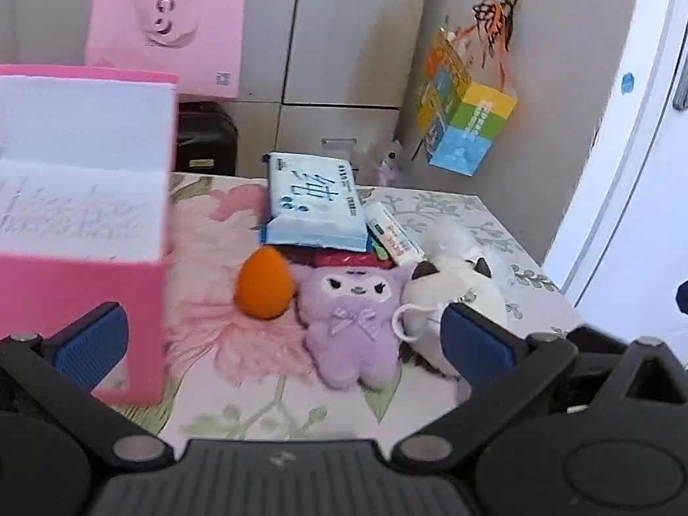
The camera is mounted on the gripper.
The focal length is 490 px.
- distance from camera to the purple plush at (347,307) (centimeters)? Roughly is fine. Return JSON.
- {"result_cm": 31}
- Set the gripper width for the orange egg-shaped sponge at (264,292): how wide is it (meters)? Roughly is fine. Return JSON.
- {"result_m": 0.05}
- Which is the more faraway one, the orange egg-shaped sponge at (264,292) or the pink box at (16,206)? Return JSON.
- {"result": "pink box"}
